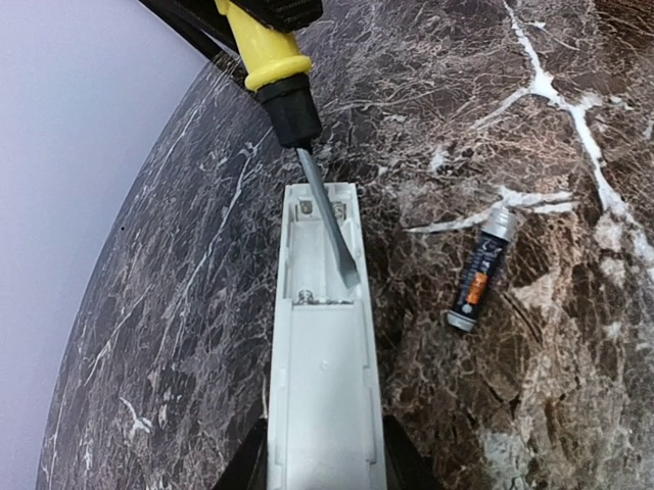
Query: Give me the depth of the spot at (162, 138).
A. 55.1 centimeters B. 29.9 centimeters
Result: A.
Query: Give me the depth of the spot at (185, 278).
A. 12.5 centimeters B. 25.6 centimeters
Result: B.
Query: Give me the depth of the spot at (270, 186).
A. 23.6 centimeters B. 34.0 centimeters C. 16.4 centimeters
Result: A.
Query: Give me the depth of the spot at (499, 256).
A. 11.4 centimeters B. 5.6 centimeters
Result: A.
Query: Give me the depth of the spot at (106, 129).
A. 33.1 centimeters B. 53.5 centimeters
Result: B.
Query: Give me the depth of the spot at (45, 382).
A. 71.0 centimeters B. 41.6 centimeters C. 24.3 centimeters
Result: B.
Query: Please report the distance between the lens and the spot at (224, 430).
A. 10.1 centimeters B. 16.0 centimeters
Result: B.
